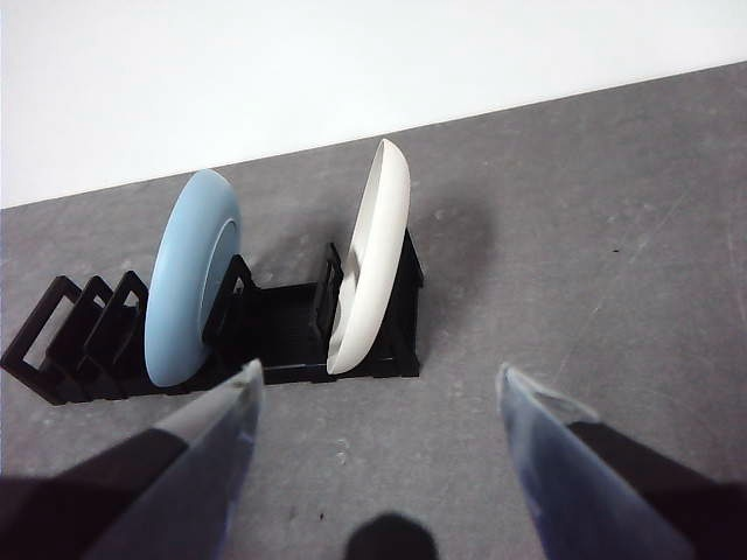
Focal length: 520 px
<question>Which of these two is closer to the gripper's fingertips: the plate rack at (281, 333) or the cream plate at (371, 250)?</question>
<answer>the cream plate</answer>
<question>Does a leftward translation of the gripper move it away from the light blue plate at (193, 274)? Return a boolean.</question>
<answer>false</answer>
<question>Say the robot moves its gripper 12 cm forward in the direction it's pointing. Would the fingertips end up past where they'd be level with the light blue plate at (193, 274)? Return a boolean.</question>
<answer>false</answer>
